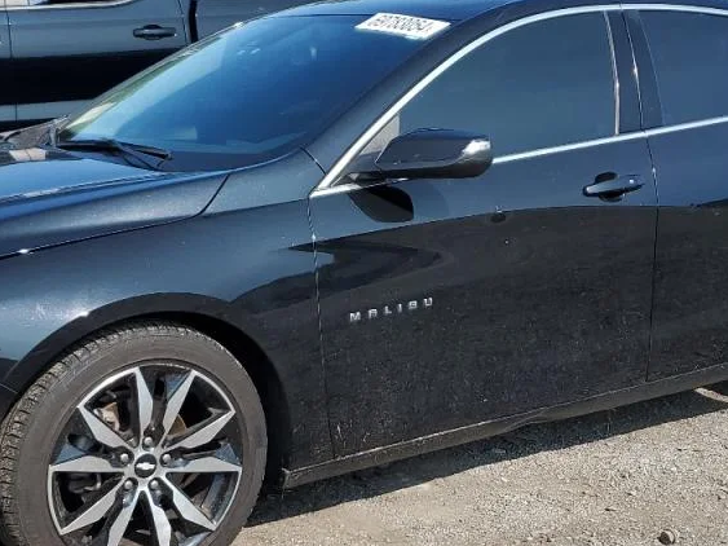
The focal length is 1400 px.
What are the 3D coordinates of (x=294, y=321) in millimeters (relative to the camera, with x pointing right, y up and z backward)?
(-198, -138, -3941)

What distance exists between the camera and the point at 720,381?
16.8 feet

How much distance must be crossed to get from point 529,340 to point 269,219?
1.00 m

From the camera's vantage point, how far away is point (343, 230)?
4.04 m

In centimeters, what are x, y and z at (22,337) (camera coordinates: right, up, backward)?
(-87, -16, -353)

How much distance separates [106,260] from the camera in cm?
368

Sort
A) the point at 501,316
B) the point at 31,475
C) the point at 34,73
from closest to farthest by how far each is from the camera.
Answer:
1. the point at 31,475
2. the point at 501,316
3. the point at 34,73

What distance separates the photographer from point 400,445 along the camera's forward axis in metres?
4.24

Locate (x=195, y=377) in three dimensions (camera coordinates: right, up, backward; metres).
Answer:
(-0.46, -0.28, -3.80)

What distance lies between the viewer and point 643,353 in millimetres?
4756

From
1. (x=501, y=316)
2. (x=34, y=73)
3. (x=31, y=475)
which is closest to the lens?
(x=31, y=475)

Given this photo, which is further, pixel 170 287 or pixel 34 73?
pixel 34 73

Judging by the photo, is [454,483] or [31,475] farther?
[454,483]

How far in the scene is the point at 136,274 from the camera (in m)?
3.69

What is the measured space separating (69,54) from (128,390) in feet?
17.0

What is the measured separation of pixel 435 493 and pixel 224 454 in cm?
104

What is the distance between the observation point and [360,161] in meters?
4.14

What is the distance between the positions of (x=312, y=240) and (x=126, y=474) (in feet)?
2.77

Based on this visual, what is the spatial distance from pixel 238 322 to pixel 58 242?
0.54 meters

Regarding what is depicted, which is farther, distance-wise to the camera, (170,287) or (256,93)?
(256,93)

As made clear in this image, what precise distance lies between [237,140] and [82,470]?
47.1 inches

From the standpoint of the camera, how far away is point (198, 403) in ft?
12.7

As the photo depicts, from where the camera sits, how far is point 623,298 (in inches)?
183
